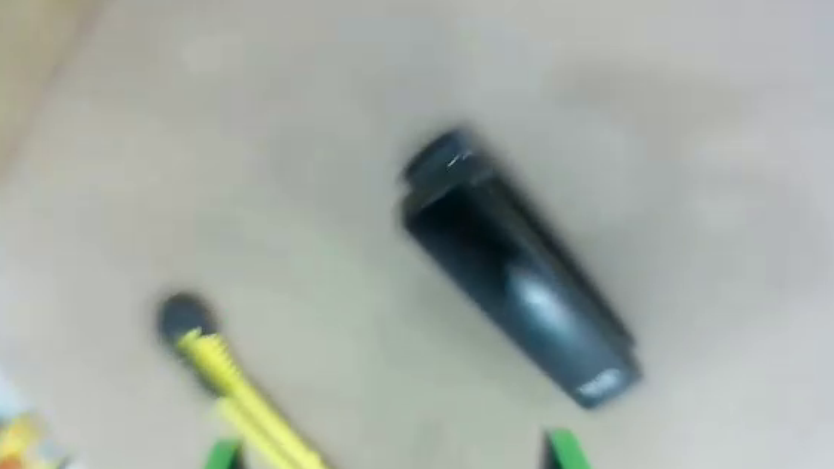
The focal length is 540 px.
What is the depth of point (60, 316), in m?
0.29
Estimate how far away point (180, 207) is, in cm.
24.1
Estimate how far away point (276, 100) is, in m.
0.21
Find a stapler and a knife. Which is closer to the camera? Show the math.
Stapler: pixel (517, 269), depth ≈ 16.8 cm
Knife: pixel (257, 414), depth ≈ 27.2 cm
Comparison: 16.8 < 27.2
Closer to the camera: stapler
